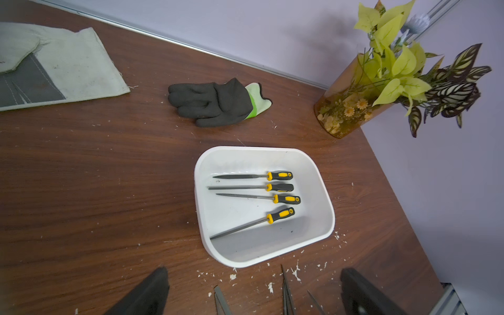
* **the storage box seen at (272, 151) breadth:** 161 millimeters
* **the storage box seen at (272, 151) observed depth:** 322 millimeters
